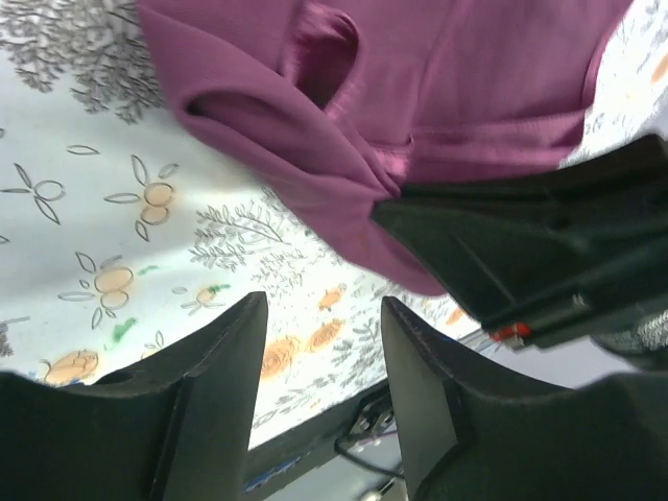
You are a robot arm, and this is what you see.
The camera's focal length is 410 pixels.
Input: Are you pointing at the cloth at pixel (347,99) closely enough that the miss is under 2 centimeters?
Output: No
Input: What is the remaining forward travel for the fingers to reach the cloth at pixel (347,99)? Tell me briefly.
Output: About 6.5 centimeters.
